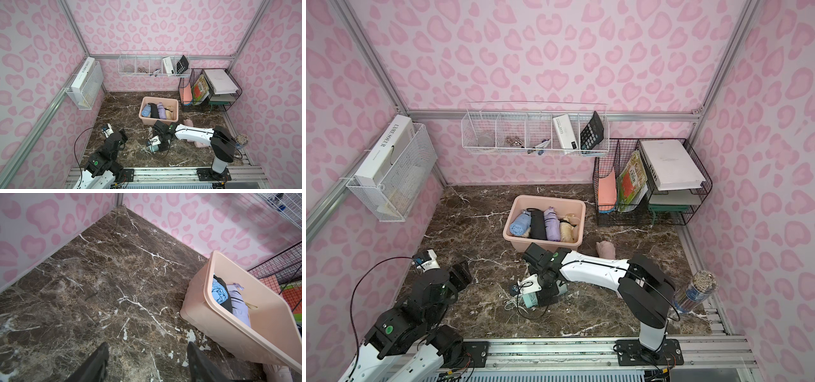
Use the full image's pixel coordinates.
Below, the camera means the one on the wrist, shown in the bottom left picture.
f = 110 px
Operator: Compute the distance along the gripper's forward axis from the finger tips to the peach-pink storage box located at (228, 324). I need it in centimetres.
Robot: 11.8 cm
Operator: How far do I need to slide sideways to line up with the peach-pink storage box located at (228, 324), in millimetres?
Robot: Right 187 mm
